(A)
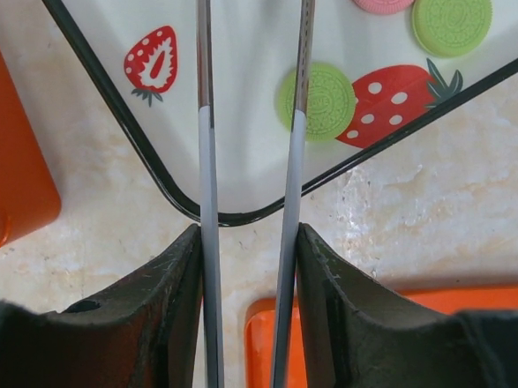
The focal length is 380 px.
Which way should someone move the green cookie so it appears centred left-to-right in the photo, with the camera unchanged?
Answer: left
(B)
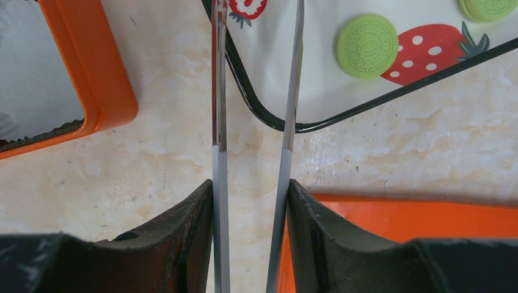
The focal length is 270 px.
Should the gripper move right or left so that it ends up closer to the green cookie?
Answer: right
